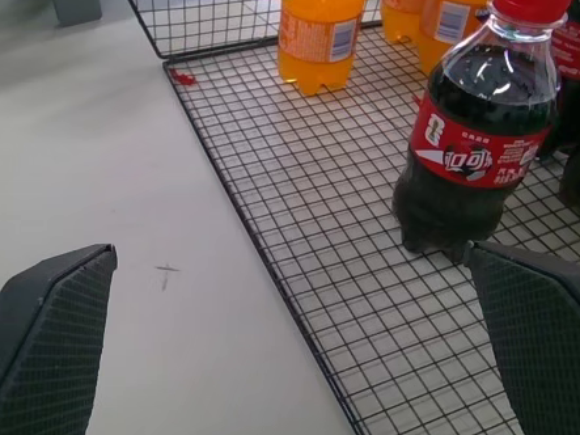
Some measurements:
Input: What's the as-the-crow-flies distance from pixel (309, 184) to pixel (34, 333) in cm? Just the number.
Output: 29
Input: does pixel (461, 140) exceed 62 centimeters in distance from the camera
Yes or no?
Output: no
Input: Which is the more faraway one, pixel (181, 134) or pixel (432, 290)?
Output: pixel (181, 134)
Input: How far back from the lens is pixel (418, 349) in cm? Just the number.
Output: 27
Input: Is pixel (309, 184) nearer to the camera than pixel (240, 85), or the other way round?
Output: pixel (309, 184)
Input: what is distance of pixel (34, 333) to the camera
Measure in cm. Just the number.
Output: 7
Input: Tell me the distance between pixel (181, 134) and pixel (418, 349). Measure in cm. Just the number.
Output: 22
